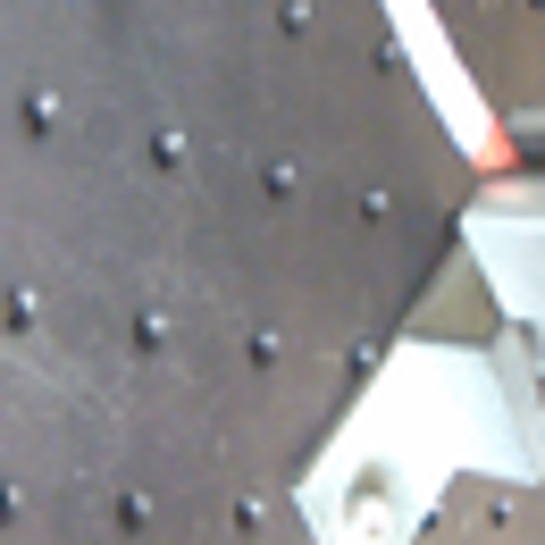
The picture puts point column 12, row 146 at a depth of 140 millimetres.
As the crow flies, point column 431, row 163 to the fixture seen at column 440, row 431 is 45 millimetres.
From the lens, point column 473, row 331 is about 171 millimetres away.
